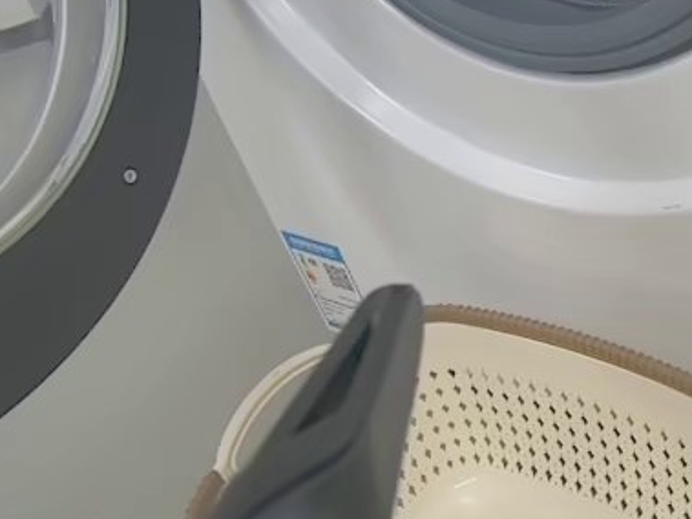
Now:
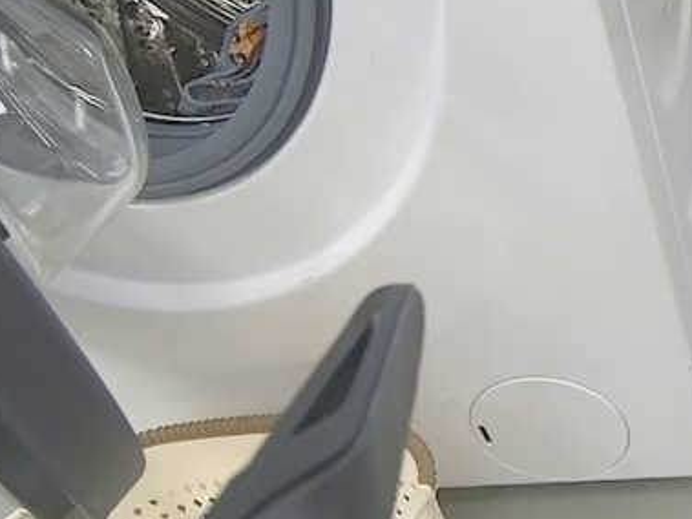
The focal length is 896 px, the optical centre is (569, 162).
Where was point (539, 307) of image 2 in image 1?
out of view
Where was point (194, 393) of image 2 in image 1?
[504, 272]
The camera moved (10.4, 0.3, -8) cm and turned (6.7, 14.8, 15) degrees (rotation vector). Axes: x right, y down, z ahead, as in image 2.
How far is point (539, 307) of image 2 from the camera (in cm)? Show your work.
In image 1: out of view, so can't triangulate
Estimated depth ≈ 52.2 cm
